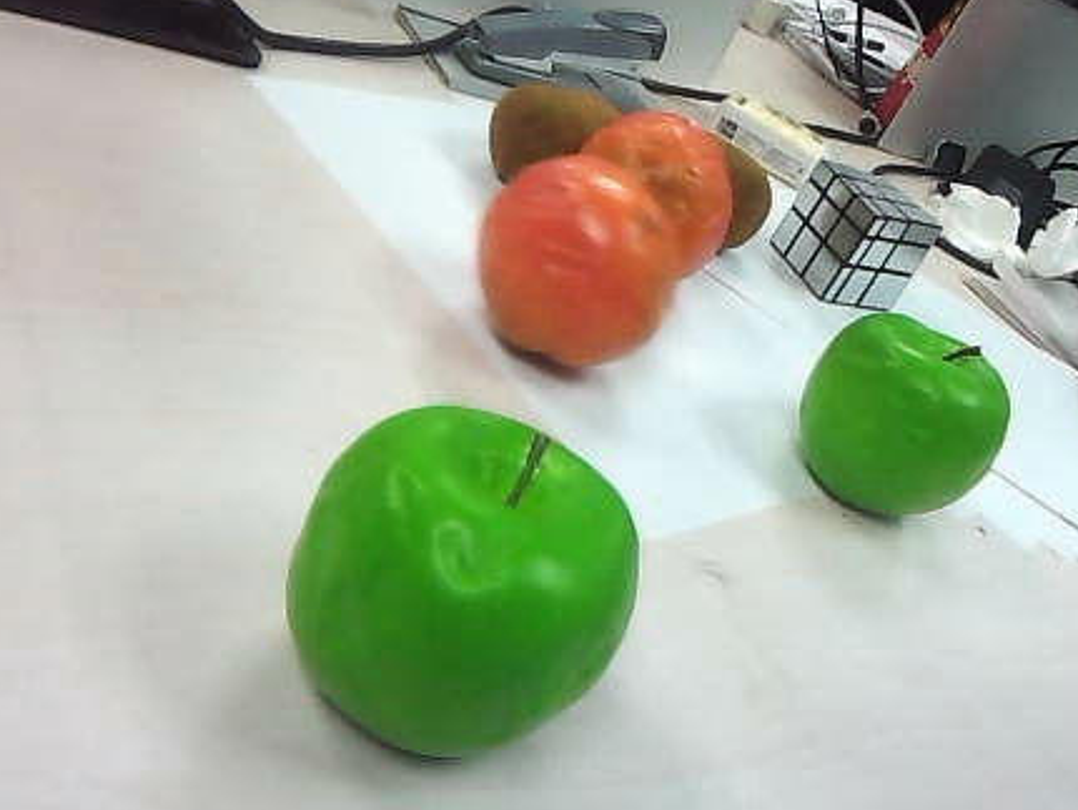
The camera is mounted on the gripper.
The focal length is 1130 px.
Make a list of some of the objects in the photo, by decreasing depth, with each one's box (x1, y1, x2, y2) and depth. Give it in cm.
1. gray stapler: [434, 10, 667, 110], 67.4 cm
2. rubik's cube: [770, 160, 940, 308], 61.7 cm
3. brown kiwi: [722, 138, 772, 251], 58.2 cm
4. brown kiwi: [489, 83, 622, 183], 53.6 cm
5. red tomato: [582, 110, 732, 276], 48.4 cm
6. green apple: [800, 313, 1010, 517], 43.1 cm
7. red tomato: [479, 155, 677, 366], 39.4 cm
8. green apple: [288, 406, 639, 757], 23.9 cm

